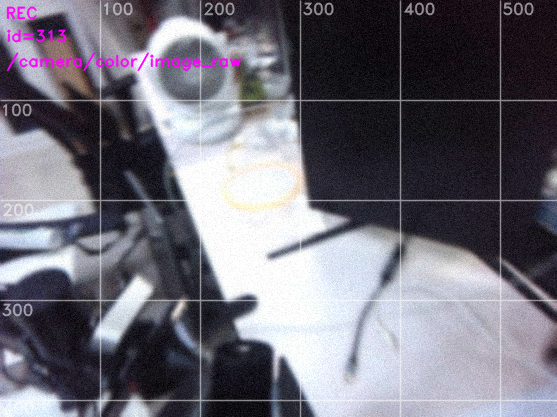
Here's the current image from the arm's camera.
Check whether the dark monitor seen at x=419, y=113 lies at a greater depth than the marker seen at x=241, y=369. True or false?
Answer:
True
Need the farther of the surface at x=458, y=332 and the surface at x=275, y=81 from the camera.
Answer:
The surface at x=275, y=81
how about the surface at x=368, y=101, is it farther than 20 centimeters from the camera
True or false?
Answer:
True
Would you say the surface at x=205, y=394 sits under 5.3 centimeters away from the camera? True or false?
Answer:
False
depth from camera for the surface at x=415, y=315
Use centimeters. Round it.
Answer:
61 centimeters
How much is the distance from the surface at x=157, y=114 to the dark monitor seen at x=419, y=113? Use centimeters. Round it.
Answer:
99 centimeters
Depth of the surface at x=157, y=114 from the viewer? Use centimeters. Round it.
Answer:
130 centimeters
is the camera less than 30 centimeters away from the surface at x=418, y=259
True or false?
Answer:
False
